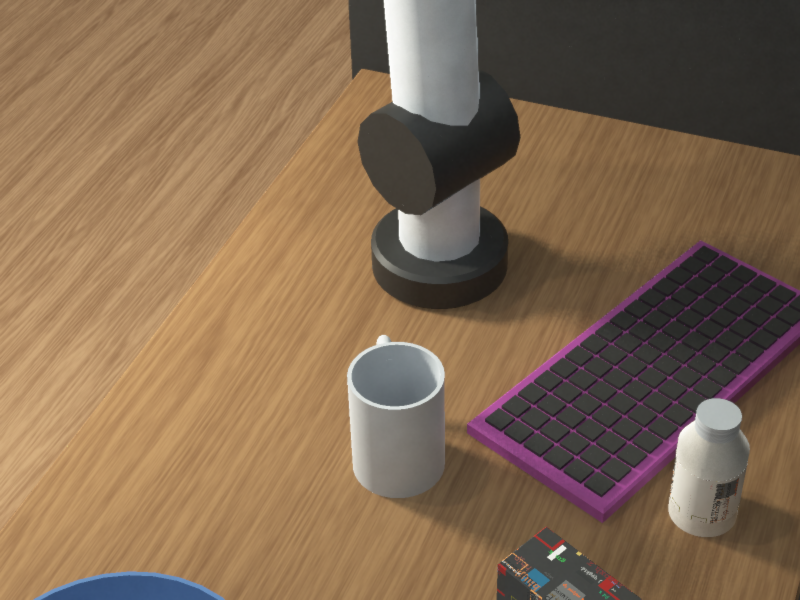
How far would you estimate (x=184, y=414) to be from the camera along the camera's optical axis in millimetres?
1128

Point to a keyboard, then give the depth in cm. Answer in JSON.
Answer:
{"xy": [643, 378], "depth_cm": 112.3}

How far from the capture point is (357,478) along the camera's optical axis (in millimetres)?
1072

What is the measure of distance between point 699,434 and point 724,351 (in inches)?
7.03

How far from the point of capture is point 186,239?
244.5cm

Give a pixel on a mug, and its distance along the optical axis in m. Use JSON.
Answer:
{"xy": [398, 434], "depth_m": 1.015}

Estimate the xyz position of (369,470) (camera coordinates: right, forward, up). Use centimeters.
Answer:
(-2.2, 105.0, -12.3)

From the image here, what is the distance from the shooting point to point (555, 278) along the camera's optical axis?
124.2cm

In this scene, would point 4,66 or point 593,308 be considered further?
point 4,66

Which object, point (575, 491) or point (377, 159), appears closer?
point (575, 491)

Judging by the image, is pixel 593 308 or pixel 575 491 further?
pixel 593 308

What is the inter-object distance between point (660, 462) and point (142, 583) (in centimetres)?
38.5

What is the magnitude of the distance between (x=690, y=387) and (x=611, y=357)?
6.6 cm

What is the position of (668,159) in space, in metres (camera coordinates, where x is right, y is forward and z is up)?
(0.253, 1.369, 0.132)

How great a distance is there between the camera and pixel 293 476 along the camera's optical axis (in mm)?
1077

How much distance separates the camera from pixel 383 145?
1.144 m

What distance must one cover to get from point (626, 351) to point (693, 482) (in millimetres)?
177

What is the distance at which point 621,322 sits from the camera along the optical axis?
1.172m

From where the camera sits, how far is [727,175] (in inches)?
53.06
